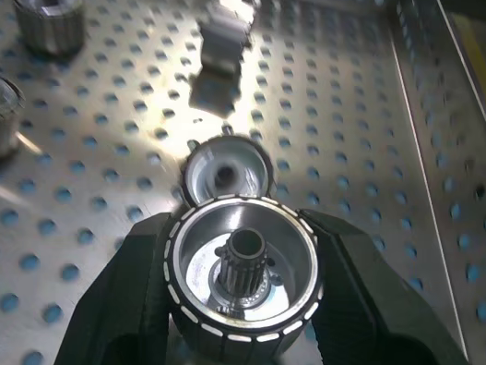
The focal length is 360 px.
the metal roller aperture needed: 35 mm.
